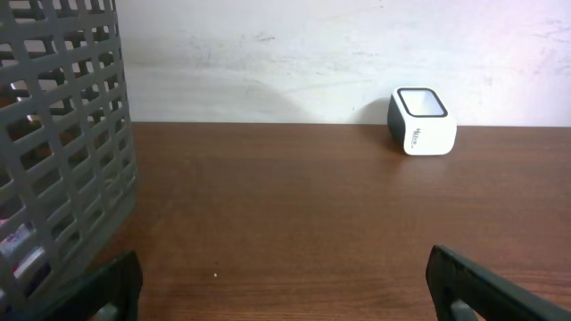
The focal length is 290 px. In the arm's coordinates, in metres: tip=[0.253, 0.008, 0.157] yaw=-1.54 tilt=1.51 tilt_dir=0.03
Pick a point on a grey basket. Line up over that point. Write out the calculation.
Grey basket: at (68, 168)
Going straight down, the gripper lands: below the image
Error right in the image ≈ -0.188 m
Error up in the image ≈ 0.146 m
Image right, in the arm's axes = (cos(yaw), sin(yaw)) = (cos(-1.54), sin(-1.54)) = (0.031, -1.000)
Image up, in the arm's axes = (-sin(yaw), cos(yaw)) = (1.000, 0.031)
Move = error right × image right + error up × image up = -0.188 × (0.031, -1.000) + 0.146 × (1.000, 0.031) = (0.140, 0.193) m
Goal = tip + move = (0.253, 0.008) + (0.140, 0.193) = (0.393, 0.201) m
Distance to move = √(0.140² + 0.193²) = 0.238 m
Lined up already (within 0.02 m)? 0.238 ≥ 0.02, so no
